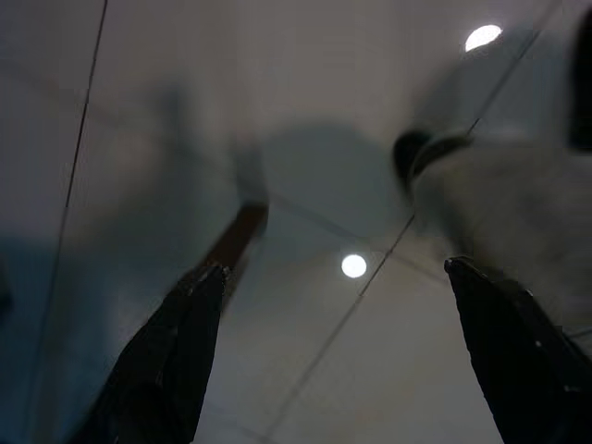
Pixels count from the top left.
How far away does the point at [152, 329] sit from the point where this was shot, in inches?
3 inches
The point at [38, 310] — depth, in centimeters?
85 centimeters
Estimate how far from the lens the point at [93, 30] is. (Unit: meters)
0.60 meters
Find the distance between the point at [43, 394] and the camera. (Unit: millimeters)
903 millimeters
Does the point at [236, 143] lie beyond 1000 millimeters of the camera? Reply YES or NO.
NO
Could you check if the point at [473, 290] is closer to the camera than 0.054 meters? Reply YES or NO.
NO
